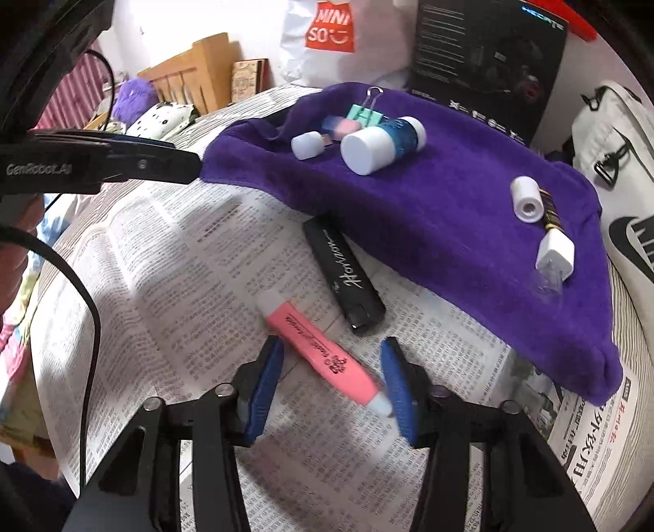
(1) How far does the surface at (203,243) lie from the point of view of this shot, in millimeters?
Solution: about 166 mm
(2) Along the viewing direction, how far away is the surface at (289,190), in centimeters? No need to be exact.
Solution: about 17 cm
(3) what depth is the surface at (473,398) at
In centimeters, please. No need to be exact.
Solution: about 11 cm
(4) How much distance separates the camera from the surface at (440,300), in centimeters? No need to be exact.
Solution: about 14 cm
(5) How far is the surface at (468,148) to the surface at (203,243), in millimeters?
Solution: about 277 mm
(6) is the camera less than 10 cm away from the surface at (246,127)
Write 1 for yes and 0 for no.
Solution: 0
